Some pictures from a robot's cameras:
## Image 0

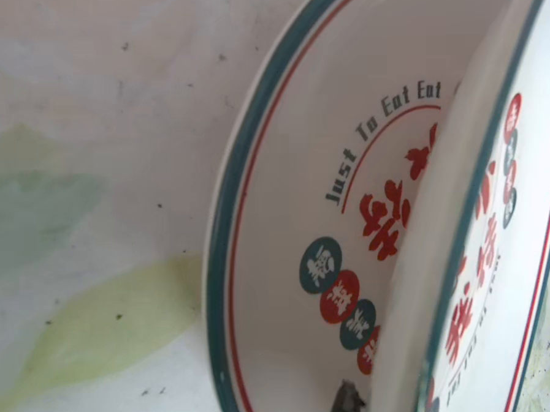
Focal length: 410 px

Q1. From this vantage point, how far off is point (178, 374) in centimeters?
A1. 13.7

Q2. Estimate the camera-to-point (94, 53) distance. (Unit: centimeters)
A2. 11.1

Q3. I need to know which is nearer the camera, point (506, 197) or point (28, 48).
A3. point (28, 48)

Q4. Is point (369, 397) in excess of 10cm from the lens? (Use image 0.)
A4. No

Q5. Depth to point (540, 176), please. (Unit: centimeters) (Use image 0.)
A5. 17.5

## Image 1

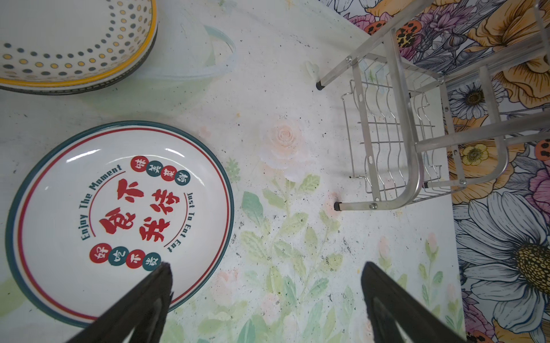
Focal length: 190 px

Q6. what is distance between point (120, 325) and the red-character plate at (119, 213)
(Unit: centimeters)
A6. 19.0

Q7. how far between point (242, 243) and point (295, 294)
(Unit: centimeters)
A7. 11.8

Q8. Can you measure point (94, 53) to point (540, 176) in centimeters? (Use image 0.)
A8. 18.2

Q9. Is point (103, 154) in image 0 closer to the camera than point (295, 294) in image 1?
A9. Yes

